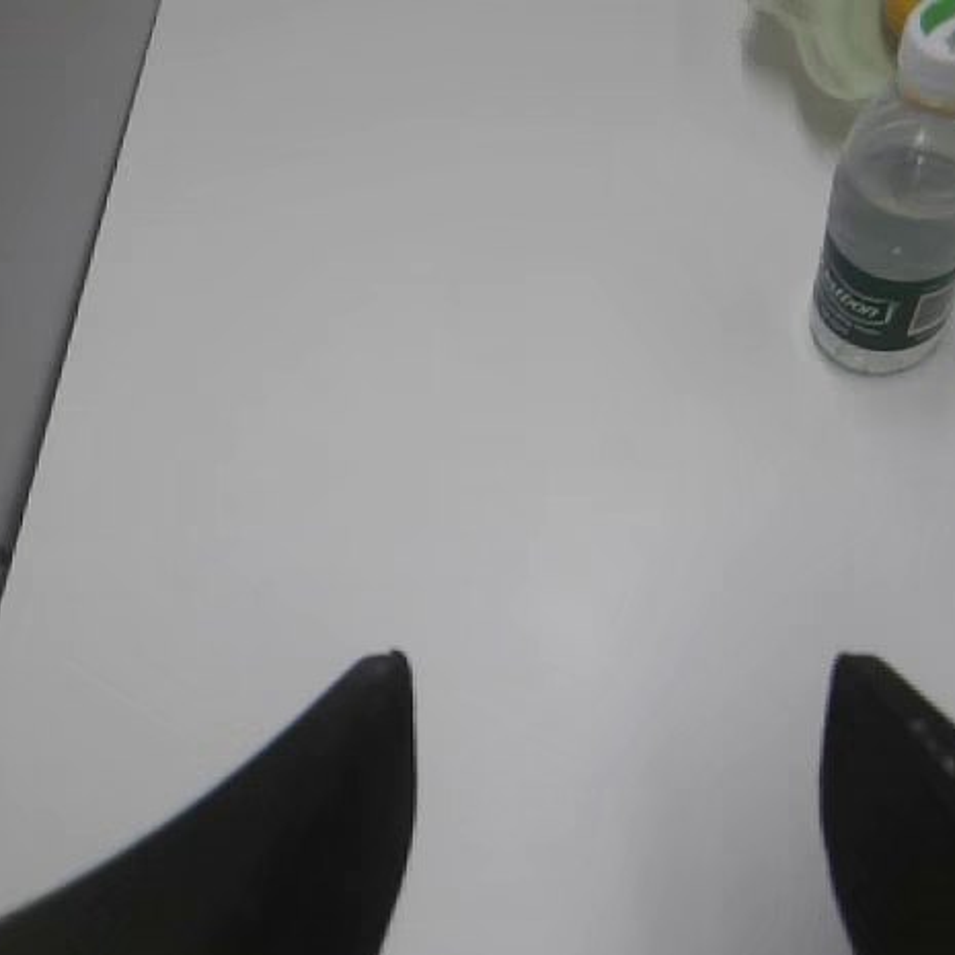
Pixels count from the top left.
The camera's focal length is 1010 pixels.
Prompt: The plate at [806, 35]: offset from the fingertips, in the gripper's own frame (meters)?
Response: Right by 0.097 meters / up by 0.090 meters / forward by 0.428 meters

